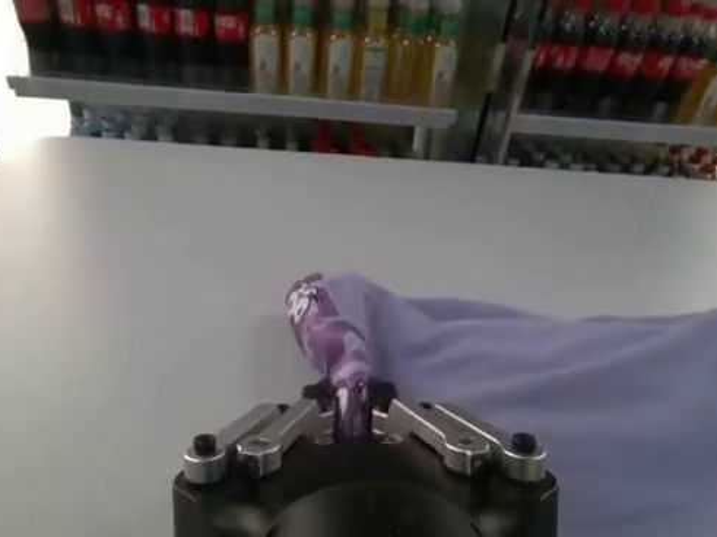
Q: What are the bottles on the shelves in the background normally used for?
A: They are normally used to hold drinks.
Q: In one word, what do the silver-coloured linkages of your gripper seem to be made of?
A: Metal
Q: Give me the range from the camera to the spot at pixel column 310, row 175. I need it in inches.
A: 18.1
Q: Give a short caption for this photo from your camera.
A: Gripper pinching a lavender cloth
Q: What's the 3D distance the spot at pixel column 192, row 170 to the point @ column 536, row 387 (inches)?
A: 13.5
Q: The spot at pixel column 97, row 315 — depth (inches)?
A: 10.2
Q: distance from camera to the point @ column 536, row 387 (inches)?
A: 9.9
